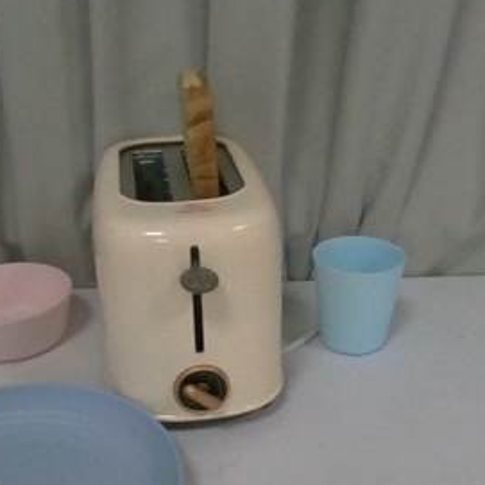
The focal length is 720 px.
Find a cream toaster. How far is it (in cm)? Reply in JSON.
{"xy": [190, 269], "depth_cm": 45.8}
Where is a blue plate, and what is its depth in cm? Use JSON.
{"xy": [86, 471], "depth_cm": 48.9}
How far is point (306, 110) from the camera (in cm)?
62.5
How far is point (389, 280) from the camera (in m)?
0.57
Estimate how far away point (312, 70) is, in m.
0.61
